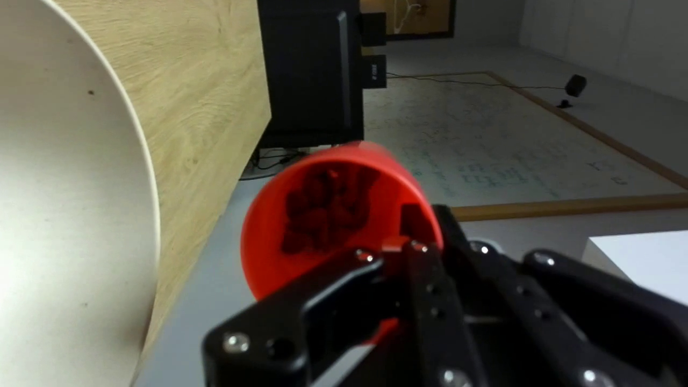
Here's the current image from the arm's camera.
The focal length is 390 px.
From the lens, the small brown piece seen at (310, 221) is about 194 mm away.
